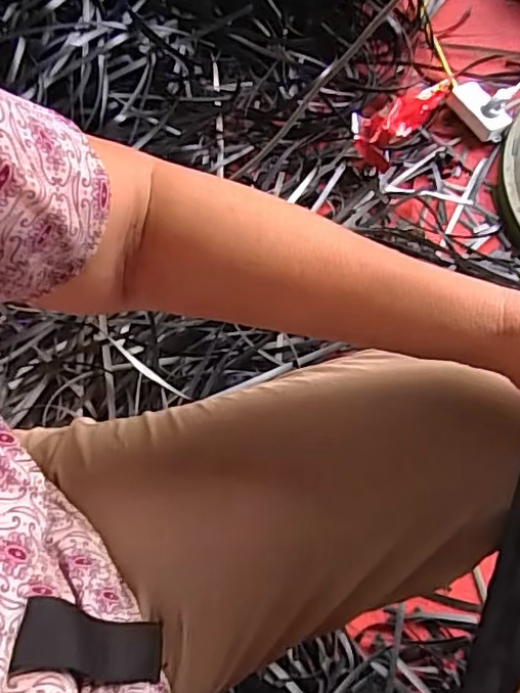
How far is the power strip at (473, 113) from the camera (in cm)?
95.8
